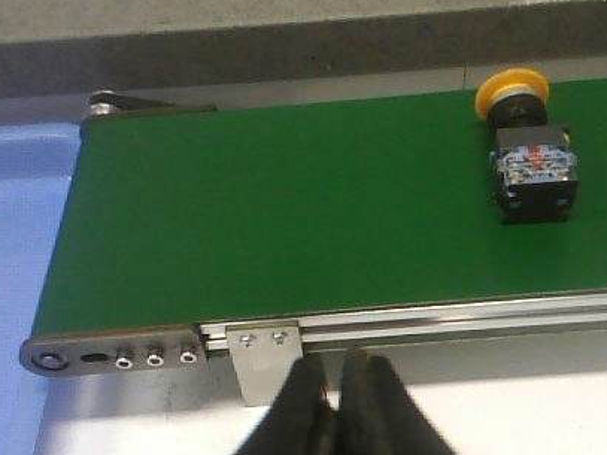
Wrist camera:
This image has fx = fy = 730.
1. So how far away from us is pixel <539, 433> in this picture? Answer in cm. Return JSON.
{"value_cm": 35.0}
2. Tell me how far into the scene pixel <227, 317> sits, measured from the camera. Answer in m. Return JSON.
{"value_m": 0.330}
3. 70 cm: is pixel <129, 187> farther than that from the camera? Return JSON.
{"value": false}
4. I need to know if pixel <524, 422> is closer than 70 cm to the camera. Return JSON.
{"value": true}
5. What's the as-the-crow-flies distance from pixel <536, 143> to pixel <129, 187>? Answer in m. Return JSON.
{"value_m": 0.209}
